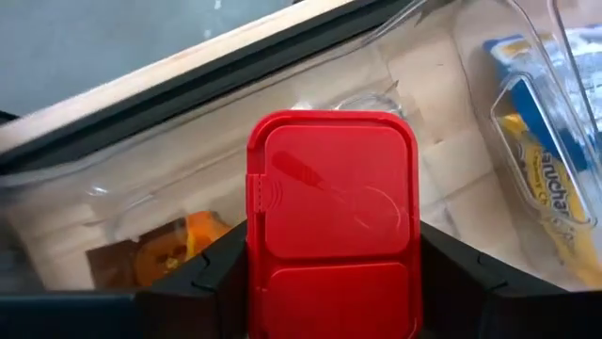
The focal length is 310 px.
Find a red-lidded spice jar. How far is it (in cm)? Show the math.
Location: (333, 221)
Edge pixels: (247, 224), (419, 224)
Span in the image = 419 - 247 = 172 px
Physical span: about 4.6 cm
Distance from the camera = focal length * physical span / span in the image = 310 * 4.6 / 172 = 8.3 cm
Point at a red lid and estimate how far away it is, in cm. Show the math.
Location: (273, 234)
Edge pixels: (247, 224), (419, 224)
Span in the image = 419 - 247 = 172 px
Physical span: about 4.6 cm
Distance from the camera = focal length * physical span / span in the image = 310 * 4.6 / 172 = 8.3 cm
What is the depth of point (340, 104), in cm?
22.2
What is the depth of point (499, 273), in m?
0.064
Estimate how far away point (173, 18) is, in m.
1.050
